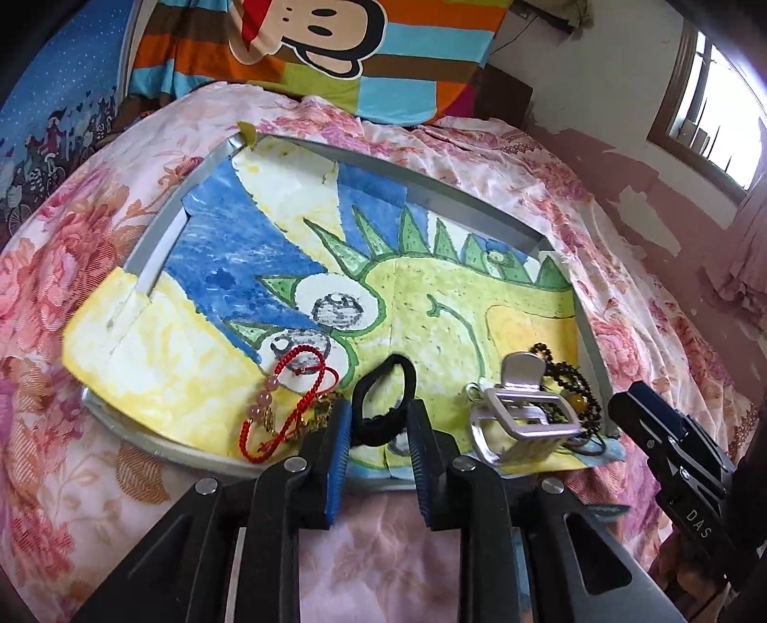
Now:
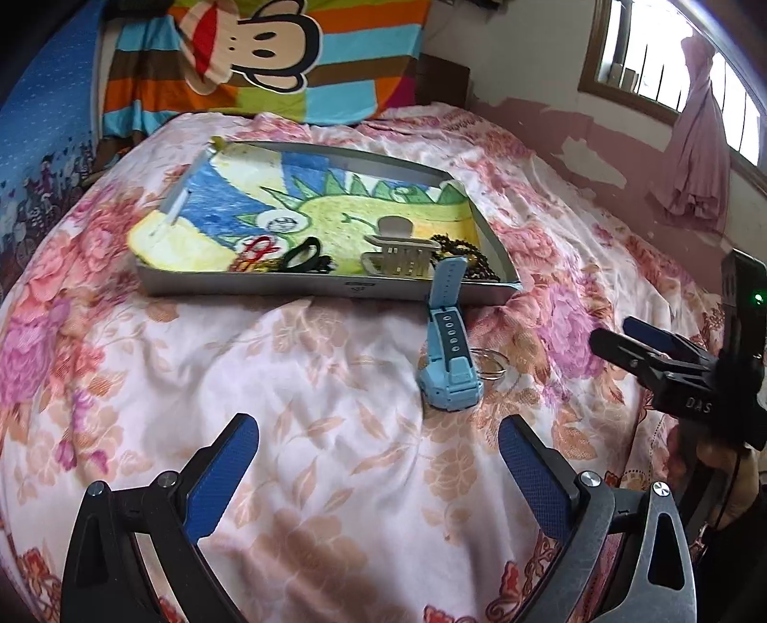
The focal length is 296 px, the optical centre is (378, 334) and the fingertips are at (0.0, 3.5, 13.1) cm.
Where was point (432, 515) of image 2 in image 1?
out of view
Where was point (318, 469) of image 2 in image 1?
out of view
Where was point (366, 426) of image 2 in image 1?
out of view
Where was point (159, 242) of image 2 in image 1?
[123, 341]
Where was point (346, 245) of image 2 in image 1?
[436, 366]
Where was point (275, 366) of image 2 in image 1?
[339, 609]
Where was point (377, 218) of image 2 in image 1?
[472, 310]
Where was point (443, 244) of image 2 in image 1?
[549, 367]
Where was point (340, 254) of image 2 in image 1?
[428, 386]
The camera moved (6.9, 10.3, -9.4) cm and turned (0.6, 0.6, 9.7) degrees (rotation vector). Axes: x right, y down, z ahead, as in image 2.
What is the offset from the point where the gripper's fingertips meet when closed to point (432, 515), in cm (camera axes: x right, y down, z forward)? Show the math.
Same point in image 1: out of view, so can't triangulate
Depth by eye ≈ 13.4 cm
Right of the camera ≈ 2.9 cm
Down from the camera ≈ 9.6 cm
Offset = (right, down, depth) − fingertips = (2.9, 9.6, 13.4) − (0.0, 3.5, 13.1) = (2.9, 6.1, 0.3) cm
Between the fingers? no
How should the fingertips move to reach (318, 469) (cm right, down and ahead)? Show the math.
Same point in image 1: out of view, so can't triangulate
Depth by eye ≈ 14.2 cm
Right of the camera ≈ -3.2 cm
Down from the camera ≈ 7.1 cm
Offset = (right, down, depth) − fingertips = (-3.2, 7.1, 14.2) − (0.0, 3.5, 13.1) = (-3.2, 3.6, 1.1) cm
Between the fingers? no
